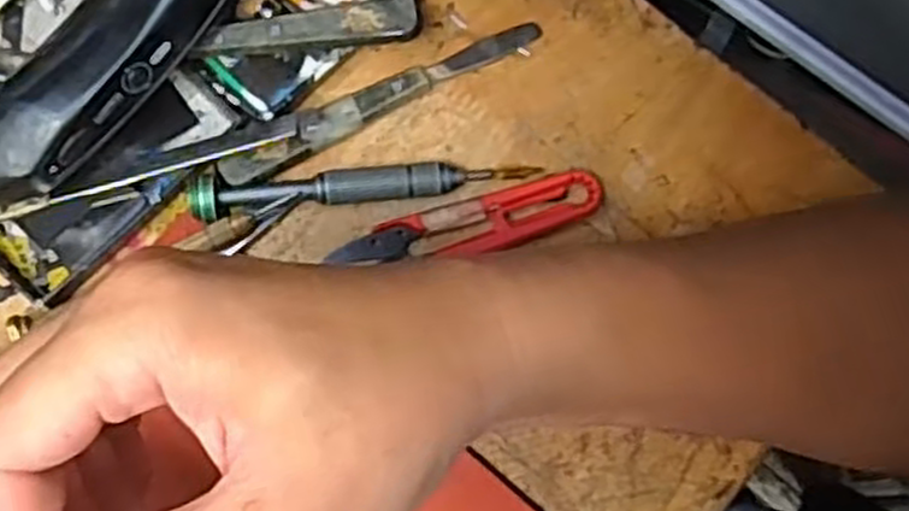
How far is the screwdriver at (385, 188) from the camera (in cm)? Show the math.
Opposite edges: (190, 210), (540, 170)
Physical span across the line of sight ≈ 12.8 cm
Apparent span = sqrt((540 - 190)^2 + (210 - 170)^2) = 352 px
Focal length ≈ 930 px
Distance = focal length * physical span / apparent span = 930 * 12.8 / 352 = 33.8 cm
